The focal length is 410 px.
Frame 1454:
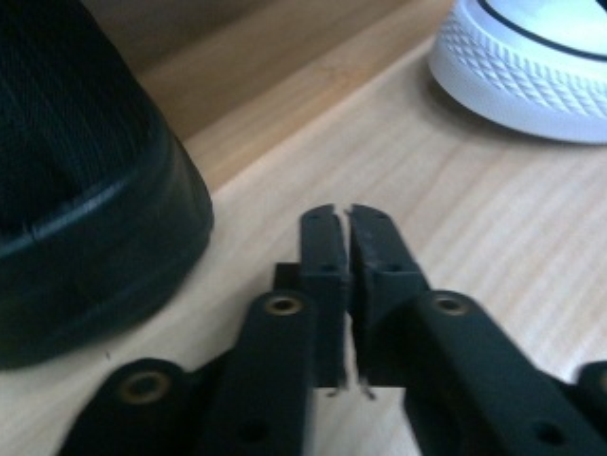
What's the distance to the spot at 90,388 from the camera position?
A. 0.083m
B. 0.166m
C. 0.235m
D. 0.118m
D
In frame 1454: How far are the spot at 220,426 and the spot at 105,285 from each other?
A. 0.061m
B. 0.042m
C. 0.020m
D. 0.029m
A
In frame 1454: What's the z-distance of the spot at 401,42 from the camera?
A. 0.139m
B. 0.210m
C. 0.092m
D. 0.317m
B
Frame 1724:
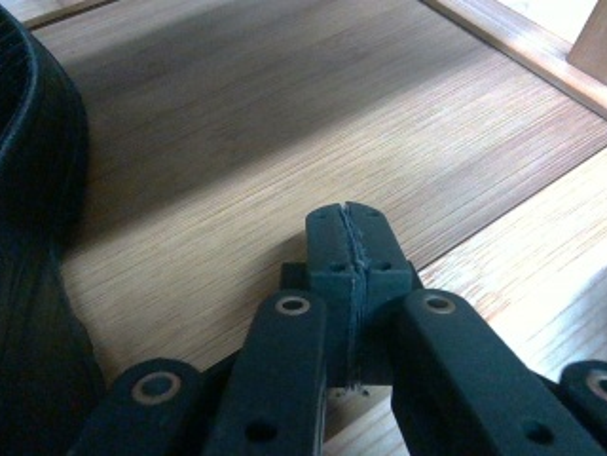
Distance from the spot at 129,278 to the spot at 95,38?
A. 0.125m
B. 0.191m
A
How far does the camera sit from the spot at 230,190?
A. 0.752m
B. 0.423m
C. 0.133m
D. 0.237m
C
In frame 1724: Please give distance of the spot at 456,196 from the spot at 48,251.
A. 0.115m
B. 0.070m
A
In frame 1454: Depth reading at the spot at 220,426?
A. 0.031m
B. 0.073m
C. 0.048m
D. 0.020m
C
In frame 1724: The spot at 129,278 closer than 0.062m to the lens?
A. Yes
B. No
B
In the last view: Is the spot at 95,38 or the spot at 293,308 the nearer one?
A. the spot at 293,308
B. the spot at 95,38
A
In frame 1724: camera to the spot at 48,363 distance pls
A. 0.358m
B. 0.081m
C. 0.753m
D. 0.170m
B
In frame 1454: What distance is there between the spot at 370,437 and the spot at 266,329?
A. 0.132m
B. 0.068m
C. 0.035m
B
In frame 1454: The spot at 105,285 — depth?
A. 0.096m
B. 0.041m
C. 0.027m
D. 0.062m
A
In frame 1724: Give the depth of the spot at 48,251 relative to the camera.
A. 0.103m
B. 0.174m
A
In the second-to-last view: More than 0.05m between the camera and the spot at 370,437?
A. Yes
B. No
A
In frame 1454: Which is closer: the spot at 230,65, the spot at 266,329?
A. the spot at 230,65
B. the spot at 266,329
B
